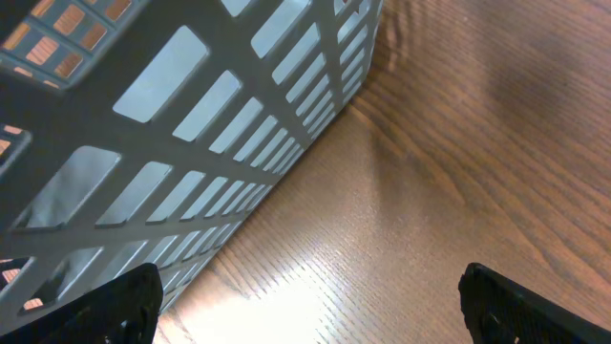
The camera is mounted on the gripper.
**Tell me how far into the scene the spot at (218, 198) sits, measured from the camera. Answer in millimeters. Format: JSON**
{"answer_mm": 156}

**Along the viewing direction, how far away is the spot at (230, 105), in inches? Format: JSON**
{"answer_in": 4.1}

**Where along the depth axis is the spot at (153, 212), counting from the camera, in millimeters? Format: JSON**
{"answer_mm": 113}

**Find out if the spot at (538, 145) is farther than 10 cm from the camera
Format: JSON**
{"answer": true}

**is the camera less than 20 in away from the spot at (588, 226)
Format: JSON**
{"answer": true}

